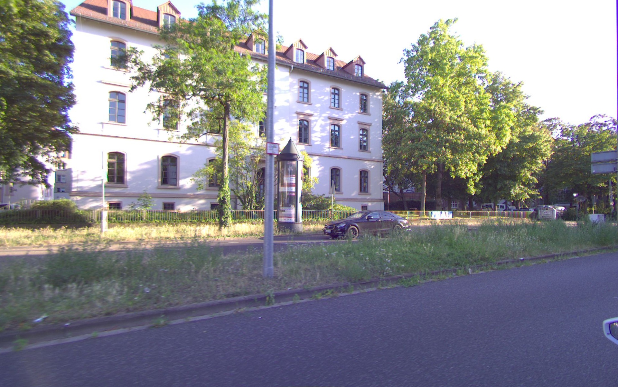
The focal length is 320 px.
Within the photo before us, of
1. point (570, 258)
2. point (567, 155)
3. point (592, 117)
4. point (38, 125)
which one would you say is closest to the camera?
point (570, 258)

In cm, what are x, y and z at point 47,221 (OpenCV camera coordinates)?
(-1442, 133, 1732)

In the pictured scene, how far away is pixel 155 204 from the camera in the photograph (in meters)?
23.4

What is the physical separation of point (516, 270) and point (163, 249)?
7.52 metres

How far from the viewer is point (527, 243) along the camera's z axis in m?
8.76

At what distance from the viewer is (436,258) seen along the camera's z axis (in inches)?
279

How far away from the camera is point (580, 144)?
125 ft

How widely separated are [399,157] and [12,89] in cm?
2500

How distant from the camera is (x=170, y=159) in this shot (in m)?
29.7

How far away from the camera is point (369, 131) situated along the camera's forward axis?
33107mm

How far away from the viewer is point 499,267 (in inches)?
283

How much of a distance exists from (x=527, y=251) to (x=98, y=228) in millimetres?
17660

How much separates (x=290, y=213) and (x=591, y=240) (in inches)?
521

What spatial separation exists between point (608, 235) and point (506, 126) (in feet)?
88.7

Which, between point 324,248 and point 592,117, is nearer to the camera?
point 324,248

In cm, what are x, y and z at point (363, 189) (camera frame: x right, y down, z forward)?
(541, -61, 3283)

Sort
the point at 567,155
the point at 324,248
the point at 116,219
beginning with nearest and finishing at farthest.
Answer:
the point at 324,248, the point at 116,219, the point at 567,155

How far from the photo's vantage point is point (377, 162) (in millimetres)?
33439

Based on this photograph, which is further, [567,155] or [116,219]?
[567,155]

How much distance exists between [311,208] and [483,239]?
16.0 meters

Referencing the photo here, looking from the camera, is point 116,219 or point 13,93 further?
point 116,219

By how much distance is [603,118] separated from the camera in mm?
47975

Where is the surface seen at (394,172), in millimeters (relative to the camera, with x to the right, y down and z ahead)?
(9298, -2552, 35326)
